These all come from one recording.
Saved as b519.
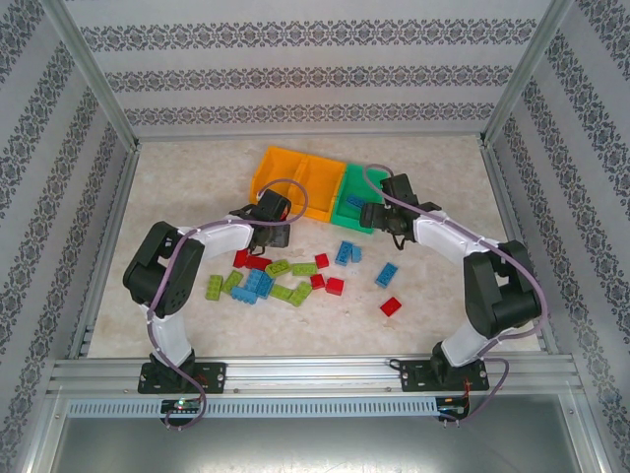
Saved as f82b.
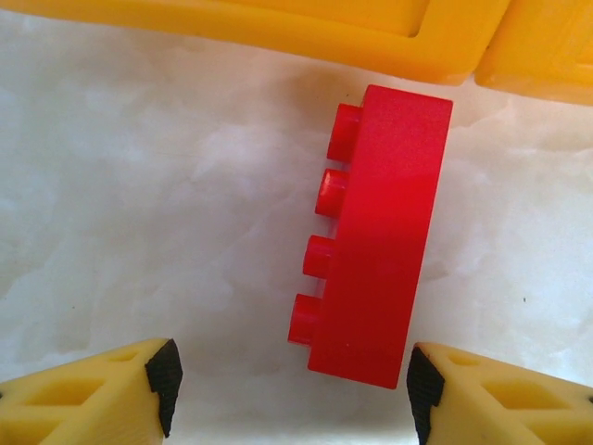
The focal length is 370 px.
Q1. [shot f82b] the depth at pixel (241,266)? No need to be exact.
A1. 0.11 m

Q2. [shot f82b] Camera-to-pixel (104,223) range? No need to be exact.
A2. 0.11 m

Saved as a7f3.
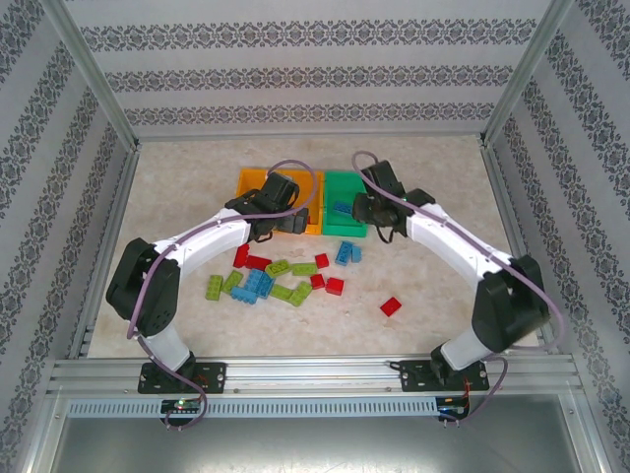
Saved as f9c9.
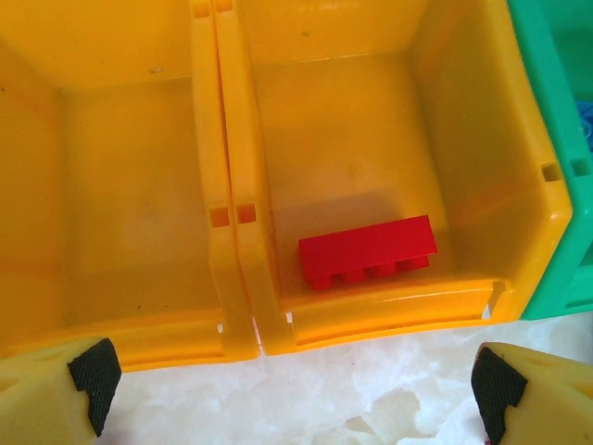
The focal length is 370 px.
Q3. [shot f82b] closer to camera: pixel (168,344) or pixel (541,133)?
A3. pixel (168,344)

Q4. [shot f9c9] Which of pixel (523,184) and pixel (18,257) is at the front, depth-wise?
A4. pixel (523,184)

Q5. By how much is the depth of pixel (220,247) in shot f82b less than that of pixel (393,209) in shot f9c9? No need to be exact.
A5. 0.10 m

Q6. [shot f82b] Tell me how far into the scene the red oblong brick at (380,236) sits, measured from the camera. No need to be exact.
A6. 0.08 m

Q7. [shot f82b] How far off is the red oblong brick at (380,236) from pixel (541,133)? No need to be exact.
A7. 0.07 m

